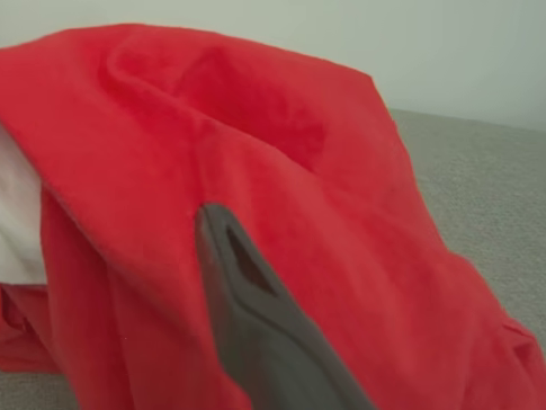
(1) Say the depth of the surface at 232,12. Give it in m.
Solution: 0.45
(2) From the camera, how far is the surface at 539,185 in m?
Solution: 0.44
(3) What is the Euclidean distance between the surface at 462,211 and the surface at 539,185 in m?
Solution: 0.10
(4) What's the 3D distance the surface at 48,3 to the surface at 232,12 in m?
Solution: 0.14
